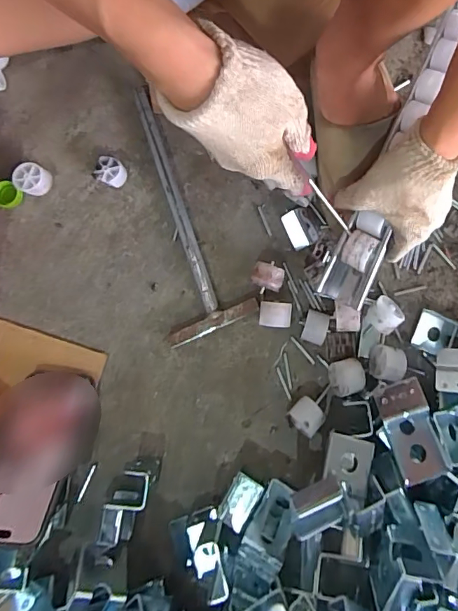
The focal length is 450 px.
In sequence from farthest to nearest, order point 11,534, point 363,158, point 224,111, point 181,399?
point 181,399 → point 11,534 → point 363,158 → point 224,111

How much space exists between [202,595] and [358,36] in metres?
0.555

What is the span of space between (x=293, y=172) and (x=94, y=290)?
1.022 feet

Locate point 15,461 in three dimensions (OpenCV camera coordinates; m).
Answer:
(-0.197, 0.135, 0.519)

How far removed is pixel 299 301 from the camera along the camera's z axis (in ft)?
1.709

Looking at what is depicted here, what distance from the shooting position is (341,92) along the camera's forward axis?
1.312 feet

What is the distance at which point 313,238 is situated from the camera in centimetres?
51.3

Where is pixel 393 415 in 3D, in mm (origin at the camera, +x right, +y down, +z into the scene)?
(157, 97, 440)

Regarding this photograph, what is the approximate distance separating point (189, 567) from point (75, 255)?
348 millimetres

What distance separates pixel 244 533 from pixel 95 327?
0.857 ft

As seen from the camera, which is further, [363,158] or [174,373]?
[174,373]

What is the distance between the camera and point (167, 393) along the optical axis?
0.548 meters

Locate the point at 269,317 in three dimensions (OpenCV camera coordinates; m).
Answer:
(0.047, 0.007, 0.502)

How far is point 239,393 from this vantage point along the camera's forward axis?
1.766 feet

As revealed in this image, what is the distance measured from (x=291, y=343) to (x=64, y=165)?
347 millimetres

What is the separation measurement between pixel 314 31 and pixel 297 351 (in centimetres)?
37.2

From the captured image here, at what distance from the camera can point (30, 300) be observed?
569 mm

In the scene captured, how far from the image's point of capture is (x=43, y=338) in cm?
56.8

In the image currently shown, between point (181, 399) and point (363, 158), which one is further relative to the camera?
point (181, 399)

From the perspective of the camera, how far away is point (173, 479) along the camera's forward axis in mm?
551

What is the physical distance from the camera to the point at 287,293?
0.523 meters

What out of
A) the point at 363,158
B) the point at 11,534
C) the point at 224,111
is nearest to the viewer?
the point at 224,111

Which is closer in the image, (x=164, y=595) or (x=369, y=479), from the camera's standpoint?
(x=369, y=479)
